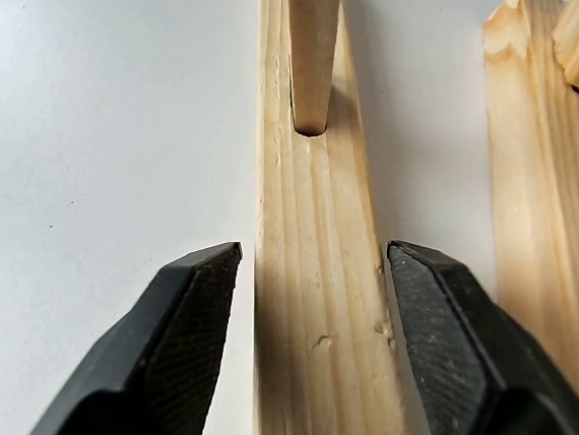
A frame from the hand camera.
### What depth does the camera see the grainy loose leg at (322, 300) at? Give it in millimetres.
88mm from the camera.

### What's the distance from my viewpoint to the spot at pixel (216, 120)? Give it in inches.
I'd say 5.2in.

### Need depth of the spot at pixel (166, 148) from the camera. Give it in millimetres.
126mm, roughly.

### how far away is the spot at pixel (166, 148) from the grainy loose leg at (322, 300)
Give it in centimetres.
Roughly 8.6cm.

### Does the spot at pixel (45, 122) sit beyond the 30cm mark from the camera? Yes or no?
No

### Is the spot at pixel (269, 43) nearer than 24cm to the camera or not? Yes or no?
Yes

